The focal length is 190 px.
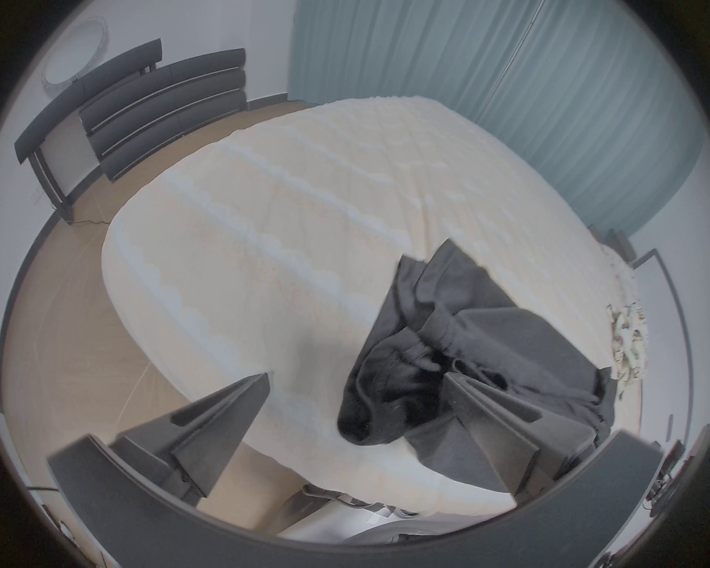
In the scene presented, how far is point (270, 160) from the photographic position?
0.591 ft

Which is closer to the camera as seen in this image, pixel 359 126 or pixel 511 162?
pixel 359 126

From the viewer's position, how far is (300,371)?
0.105m

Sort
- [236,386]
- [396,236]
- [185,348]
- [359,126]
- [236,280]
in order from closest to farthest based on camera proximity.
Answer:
[236,386] → [185,348] → [236,280] → [396,236] → [359,126]

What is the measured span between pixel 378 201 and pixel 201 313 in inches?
7.24

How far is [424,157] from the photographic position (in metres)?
0.278

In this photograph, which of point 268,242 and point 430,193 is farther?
point 430,193

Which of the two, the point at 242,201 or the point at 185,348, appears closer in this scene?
the point at 185,348

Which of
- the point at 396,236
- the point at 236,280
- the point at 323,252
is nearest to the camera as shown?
the point at 236,280

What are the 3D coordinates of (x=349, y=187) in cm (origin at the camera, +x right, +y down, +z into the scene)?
(-0.5, -10.2, 19.1)

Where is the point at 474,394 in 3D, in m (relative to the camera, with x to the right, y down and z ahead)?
(0.050, 0.046, 0.064)

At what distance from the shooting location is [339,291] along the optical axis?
5.29 inches

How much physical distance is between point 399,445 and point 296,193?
0.714 ft

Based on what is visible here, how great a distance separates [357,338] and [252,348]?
6.6 cm

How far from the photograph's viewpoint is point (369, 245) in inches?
6.30

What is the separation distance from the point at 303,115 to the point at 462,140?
465mm

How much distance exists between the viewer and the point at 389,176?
8.67 inches

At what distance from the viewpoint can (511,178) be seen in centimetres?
40.1

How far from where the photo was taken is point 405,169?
0.241m

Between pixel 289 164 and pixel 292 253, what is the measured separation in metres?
0.123

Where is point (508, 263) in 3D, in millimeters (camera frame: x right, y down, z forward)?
(200, -26, 206)

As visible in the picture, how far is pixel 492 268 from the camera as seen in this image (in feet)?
0.630

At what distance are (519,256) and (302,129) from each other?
0.359 metres
